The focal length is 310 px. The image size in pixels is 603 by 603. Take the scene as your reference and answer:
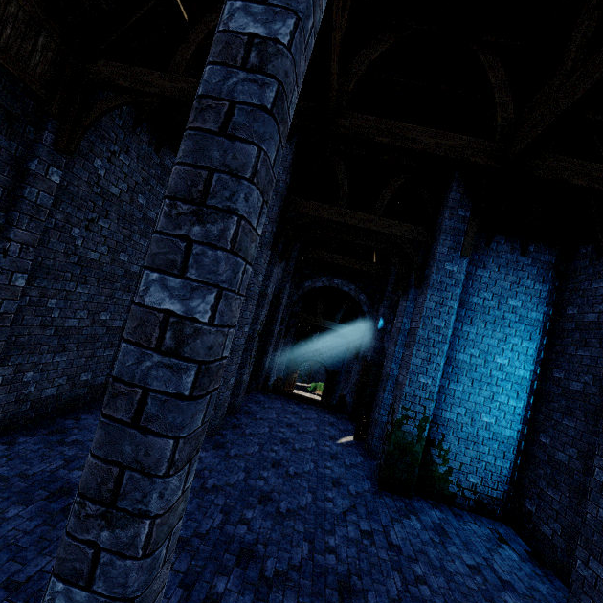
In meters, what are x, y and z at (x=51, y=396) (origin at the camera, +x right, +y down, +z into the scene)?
(-5.49, 2.09, 6.76)

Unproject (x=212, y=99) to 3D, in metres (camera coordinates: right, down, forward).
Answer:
(-0.50, -1.13, 1.72)

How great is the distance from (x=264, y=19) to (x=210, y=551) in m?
5.93

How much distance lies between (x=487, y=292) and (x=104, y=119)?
9.76m

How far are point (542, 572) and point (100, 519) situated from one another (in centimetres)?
847

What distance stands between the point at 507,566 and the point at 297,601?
4.69 meters

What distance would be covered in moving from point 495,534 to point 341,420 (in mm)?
6351

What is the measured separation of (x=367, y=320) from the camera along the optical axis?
657 inches

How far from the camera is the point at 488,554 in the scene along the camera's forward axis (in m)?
6.14

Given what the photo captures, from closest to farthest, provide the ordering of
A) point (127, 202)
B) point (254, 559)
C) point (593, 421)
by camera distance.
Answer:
point (254, 559) → point (593, 421) → point (127, 202)

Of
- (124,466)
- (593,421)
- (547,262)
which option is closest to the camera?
(124,466)

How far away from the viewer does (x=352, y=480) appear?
769 centimetres

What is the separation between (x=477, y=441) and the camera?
780 centimetres

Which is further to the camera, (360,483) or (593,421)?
(360,483)

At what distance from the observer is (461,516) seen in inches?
293

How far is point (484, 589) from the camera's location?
511 cm

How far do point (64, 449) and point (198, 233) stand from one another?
6594 mm

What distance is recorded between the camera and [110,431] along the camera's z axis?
1.60 metres

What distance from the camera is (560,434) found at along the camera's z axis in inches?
265

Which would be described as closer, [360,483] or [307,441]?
[360,483]

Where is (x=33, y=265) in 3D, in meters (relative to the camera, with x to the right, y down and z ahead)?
(-4.87, -0.65, 5.59)

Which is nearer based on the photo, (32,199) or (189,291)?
(189,291)

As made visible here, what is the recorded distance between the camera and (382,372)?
413 inches
